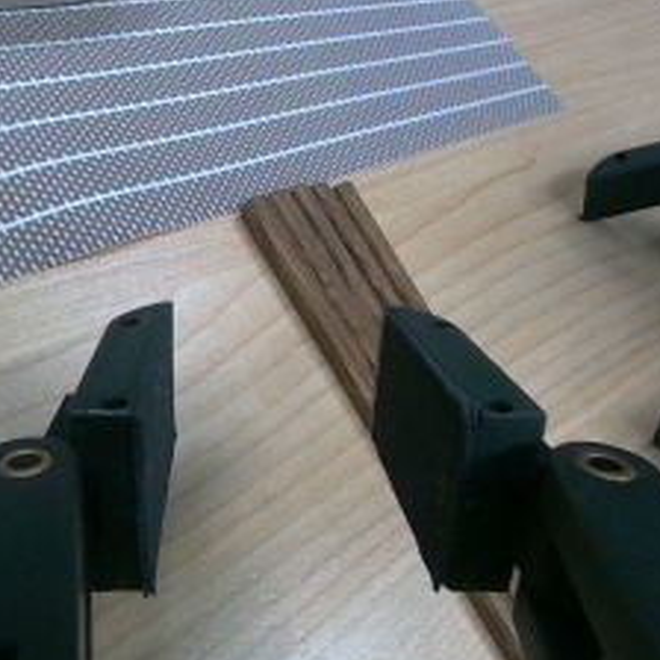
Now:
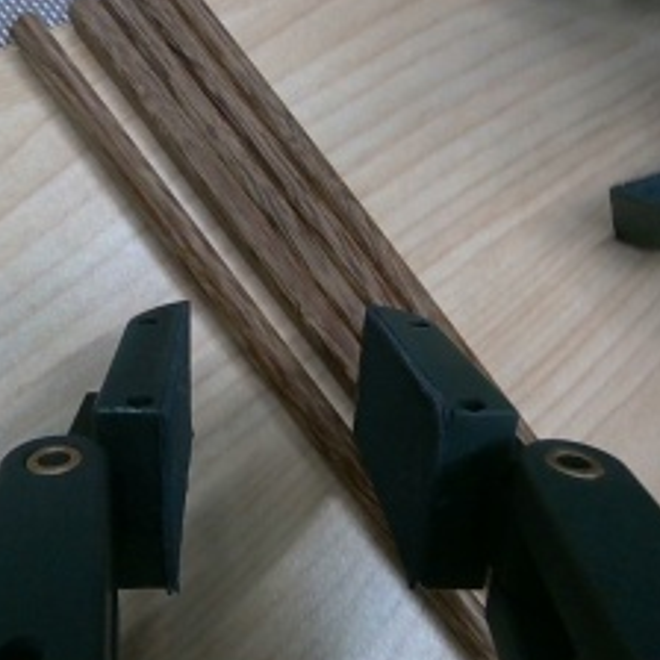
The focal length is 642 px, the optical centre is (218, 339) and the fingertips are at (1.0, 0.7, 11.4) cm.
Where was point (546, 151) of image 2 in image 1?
[602, 363]
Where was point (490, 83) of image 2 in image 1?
[561, 301]
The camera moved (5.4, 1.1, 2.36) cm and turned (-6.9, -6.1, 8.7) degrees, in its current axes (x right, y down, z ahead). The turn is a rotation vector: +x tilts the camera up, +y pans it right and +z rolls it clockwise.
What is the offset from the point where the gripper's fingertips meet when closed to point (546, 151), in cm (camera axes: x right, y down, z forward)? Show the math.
In image 1: (602, 363)
Lens distortion: small
Corrected for the turn = (602, 363) rotated by (6.9, 6.1, -8.7) degrees = (698, 216)
Shift in x = 698 − 546 = 152 px
Pixels from centre = 698 − 218 = 480 px
Depth = (focal length × move right − pixels from centre × move ahead) / shift = (642 × 5.4 − 480 × 2.36) / 152 = (3466.8 − 1132.8) / 152 = 2334 / 152 = 15.4 cm
Right of the camera = (x − centre x) × depth / focal length = (546 − 218) × 15.4 / 642 = 7.9 cm
Down from the camera = (y − centre y) × depth / focal length = (151 − 339) × 15.4 / 642 = -4.5 cm
From the fingertips = (right, down, depth) − fingertips = (7.9, -4.5, 15.4) − (1.0, 0.7, 11.4) = (6.9, -5.2, 4.0) cm
If I closed now, would that point be between the fingertips? no
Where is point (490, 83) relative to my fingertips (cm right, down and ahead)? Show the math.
In image 1: (561, 301)
Lens distortion: small
Corrected for the turn = (561, 301) rotated by (6.9, 6.1, -8.7) degrees = (646, 156)
Shift in x = 646 − 490 = 156 px
Pixels from centre = 646 − 218 = 428 px
Depth = (focal length × move right − pixels from centre × move ahead) / shift = (642 × 5.4 − 428 × 2.36) / 156 = (3466.8 − 1010.08) / 156 = 2456.72 / 156 = 15.7 cm
Right of the camera = (x − centre x) × depth / focal length = (490 − 218) × 15.7 / 642 = 6.7 cm
Down from the camera = (y − centre y) × depth / focal length = (83 − 339) × 15.7 / 642 = -6.3 cm
From the fingertips = (right, down, depth) − fingertips = (6.7, -6.3, 15.7) − (1.0, 0.7, 11.4) = (5.7, -7.0, 4.3) cm
If I closed now, would that point be between the fingertips? no
